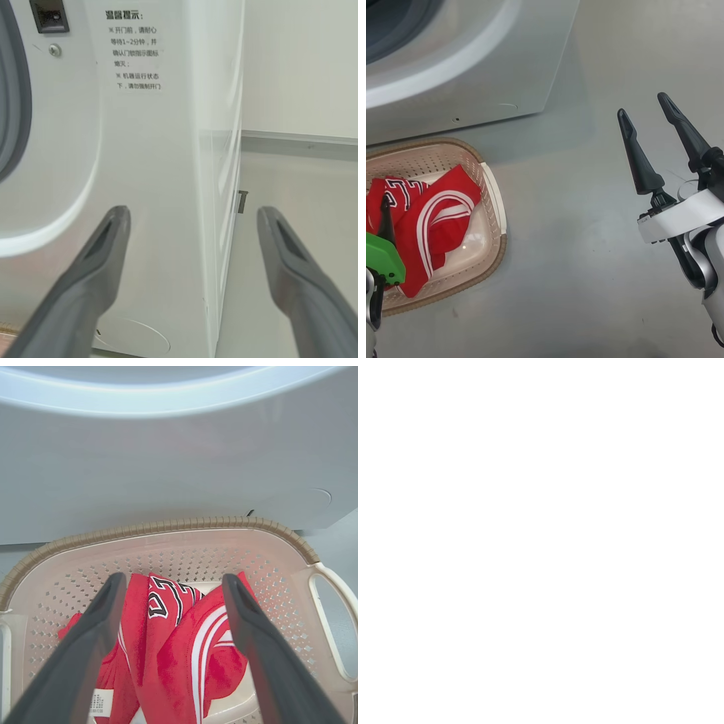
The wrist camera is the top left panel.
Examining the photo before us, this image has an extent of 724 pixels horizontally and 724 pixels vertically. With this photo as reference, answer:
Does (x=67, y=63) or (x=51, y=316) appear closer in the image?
(x=51, y=316)

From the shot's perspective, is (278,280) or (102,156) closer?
(278,280)

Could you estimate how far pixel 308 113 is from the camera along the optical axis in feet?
2.606

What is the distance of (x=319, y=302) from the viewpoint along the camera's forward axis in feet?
0.244

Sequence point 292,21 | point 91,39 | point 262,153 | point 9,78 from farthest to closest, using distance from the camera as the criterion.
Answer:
point 262,153 > point 292,21 > point 9,78 > point 91,39

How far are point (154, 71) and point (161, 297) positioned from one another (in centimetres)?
24.2

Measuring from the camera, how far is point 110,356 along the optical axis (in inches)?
18.90

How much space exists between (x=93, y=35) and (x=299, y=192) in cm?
68.6

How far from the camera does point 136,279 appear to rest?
0.335 m

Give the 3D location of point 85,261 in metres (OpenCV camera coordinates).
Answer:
(-0.025, 0.022, 0.085)

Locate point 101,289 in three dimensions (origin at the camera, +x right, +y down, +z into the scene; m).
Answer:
(-0.020, 0.028, 0.081)

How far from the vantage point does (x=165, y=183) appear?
254 millimetres

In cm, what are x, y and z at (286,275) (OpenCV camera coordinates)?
(2.9, 2.6, 8.6)

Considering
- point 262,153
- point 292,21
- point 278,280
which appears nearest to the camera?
point 278,280

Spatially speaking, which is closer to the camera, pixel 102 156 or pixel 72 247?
pixel 102 156

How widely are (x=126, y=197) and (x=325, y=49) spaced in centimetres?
62.9

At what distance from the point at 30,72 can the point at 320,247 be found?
1.945 ft

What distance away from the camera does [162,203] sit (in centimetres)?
26.6

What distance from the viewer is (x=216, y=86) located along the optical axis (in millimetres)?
279

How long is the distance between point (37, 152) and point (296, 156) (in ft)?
2.523

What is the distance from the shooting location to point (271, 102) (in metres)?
0.803

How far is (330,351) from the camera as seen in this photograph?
0.062m
